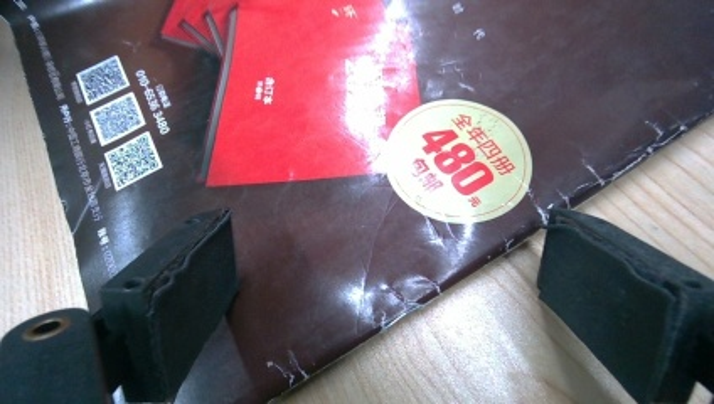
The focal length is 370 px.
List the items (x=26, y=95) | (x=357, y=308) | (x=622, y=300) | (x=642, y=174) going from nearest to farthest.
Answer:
(x=622, y=300) < (x=357, y=308) < (x=642, y=174) < (x=26, y=95)

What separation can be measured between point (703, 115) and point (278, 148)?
4.57 inches

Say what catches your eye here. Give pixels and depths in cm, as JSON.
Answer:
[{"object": "magazine", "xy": [337, 101], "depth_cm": 11.4}]

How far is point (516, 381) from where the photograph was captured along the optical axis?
0.288 ft

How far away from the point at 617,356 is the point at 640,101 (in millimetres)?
73

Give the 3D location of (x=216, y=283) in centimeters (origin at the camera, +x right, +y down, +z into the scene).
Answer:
(-2.9, 1.7, 7.7)

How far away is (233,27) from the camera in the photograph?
0.451 ft

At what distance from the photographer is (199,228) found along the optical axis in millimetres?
76

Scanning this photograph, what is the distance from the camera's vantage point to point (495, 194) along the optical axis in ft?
0.301

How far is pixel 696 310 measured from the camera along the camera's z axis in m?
0.051

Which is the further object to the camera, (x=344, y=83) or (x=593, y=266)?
(x=344, y=83)

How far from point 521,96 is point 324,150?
58 millimetres

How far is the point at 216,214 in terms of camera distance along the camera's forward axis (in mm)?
81

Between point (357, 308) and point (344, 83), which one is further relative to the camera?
point (344, 83)

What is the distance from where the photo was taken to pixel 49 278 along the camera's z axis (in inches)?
4.55

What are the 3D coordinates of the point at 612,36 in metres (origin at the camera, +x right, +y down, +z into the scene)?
(0.077, -0.050, 0.109)

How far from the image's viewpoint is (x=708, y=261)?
9.8 centimetres

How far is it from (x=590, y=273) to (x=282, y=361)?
6.4cm
